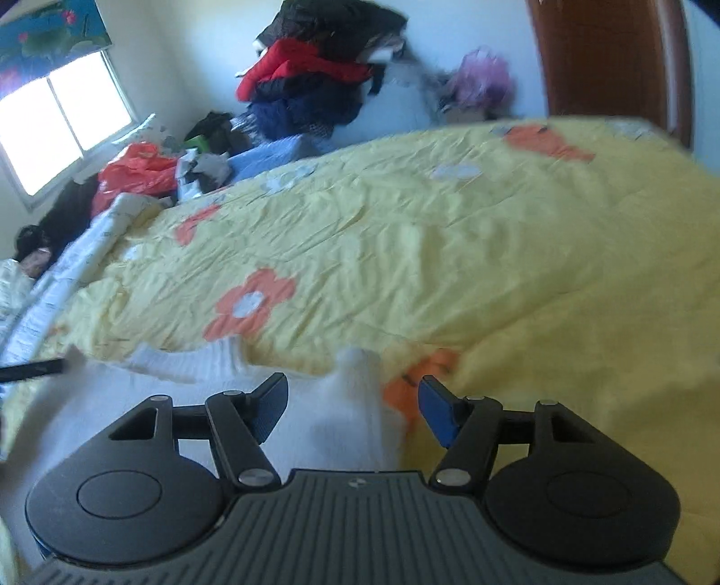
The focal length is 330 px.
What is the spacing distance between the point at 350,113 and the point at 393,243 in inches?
55.69

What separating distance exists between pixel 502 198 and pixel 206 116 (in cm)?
273.4

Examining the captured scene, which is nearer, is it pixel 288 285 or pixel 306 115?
pixel 288 285

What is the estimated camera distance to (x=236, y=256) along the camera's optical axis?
0.399 meters

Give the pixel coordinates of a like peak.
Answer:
(355, 405)

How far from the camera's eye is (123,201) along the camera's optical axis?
666mm

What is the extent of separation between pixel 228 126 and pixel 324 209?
7.201 ft

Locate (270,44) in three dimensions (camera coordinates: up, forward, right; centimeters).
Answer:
(136.1, 133.2, -46.2)

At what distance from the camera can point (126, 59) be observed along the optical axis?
1584 millimetres

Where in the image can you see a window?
(58, 135)

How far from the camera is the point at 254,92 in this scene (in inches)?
55.88

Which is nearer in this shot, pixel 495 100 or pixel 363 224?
pixel 363 224

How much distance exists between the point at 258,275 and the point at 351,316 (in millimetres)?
144

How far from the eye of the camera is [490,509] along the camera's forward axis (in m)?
0.048

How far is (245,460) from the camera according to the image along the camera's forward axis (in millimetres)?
61

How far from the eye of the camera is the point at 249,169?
71.2cm

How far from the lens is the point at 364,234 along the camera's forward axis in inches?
13.09

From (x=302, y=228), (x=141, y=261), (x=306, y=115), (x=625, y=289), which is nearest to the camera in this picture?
(x=625, y=289)

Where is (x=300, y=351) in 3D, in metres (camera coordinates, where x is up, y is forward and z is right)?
(-0.036, 0.248, -0.044)
